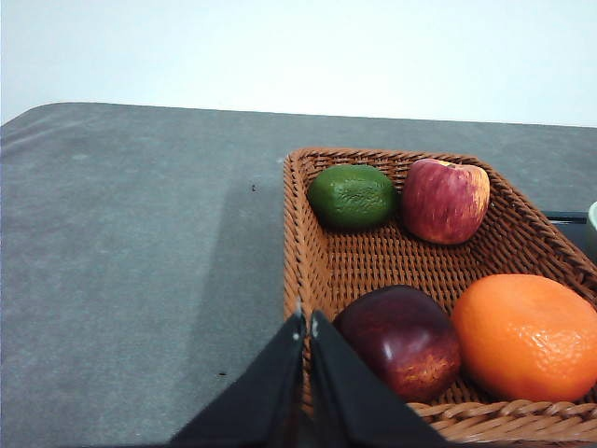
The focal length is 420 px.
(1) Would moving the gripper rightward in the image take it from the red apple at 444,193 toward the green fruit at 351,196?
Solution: no
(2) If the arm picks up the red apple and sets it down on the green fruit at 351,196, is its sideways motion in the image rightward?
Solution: no
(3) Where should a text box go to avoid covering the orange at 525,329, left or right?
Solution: left
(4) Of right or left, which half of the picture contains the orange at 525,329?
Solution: right
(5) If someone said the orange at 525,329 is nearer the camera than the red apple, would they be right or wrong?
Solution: right
